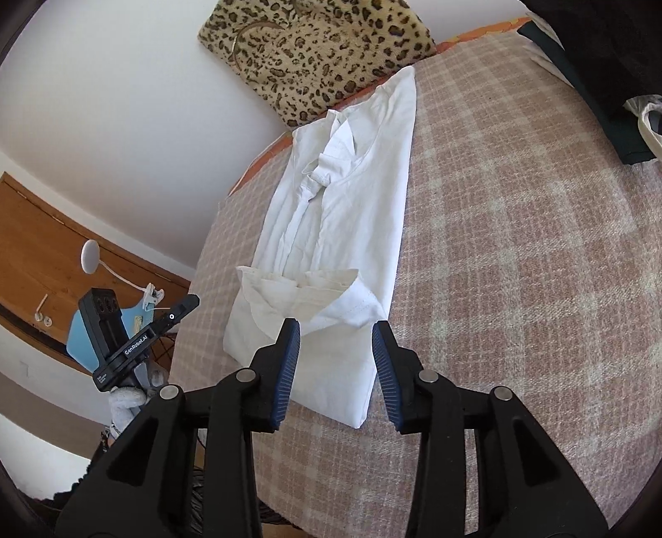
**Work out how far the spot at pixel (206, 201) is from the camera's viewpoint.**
38.0 inches.

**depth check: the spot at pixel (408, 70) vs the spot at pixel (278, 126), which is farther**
The spot at pixel (278, 126).

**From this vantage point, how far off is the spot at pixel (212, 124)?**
23.7 inches.

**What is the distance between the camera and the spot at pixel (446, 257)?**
6.4 inches.

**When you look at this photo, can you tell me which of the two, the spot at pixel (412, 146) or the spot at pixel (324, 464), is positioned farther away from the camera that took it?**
The spot at pixel (412, 146).

